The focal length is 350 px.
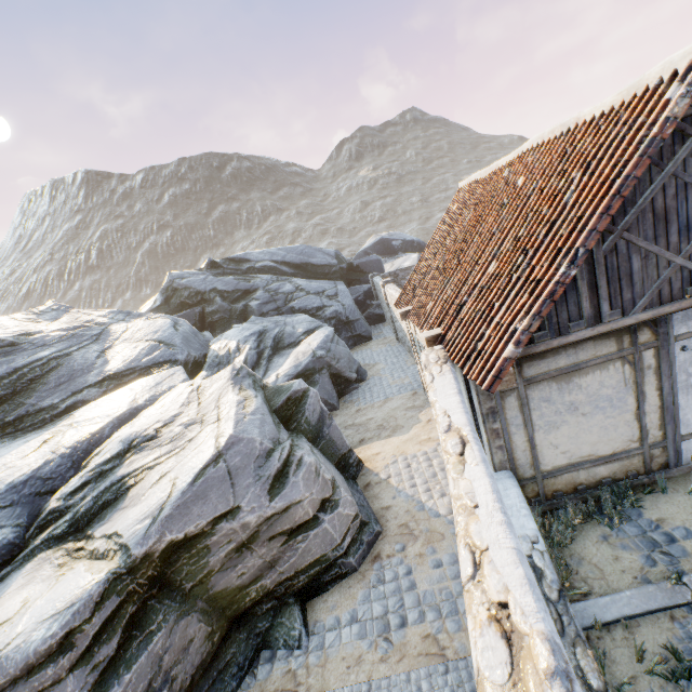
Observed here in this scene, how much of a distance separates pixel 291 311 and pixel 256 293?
9.18 feet

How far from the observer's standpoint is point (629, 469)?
19.1 ft

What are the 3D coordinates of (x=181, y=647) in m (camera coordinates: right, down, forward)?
(-2.17, 3.96, 4.55)

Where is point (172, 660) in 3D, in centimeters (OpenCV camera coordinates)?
(-223, 403, 444)

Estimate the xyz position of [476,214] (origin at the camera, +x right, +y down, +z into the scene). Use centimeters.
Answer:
(307, -310, 816)

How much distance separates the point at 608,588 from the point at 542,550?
1.19 meters

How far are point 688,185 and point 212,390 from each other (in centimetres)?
849

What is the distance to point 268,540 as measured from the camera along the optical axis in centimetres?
526

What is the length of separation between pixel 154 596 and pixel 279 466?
7.36ft

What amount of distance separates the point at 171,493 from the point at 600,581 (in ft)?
20.0

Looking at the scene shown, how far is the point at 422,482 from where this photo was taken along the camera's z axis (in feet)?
24.8

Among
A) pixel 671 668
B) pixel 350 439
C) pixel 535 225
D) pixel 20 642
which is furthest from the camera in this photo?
pixel 350 439

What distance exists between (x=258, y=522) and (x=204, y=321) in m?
18.0

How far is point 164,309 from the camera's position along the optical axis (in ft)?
70.5

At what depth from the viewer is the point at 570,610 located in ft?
12.2

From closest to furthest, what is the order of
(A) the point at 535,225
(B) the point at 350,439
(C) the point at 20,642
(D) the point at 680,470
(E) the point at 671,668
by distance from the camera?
(E) the point at 671,668, (C) the point at 20,642, (A) the point at 535,225, (D) the point at 680,470, (B) the point at 350,439

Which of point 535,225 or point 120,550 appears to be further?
point 535,225

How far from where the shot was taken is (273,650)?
5168 mm

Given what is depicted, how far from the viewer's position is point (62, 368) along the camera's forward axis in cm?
1208

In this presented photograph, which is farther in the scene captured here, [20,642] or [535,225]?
[535,225]

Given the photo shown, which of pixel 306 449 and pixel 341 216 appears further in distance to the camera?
pixel 341 216

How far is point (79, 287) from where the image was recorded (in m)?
77.4

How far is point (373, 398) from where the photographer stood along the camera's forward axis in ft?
40.8
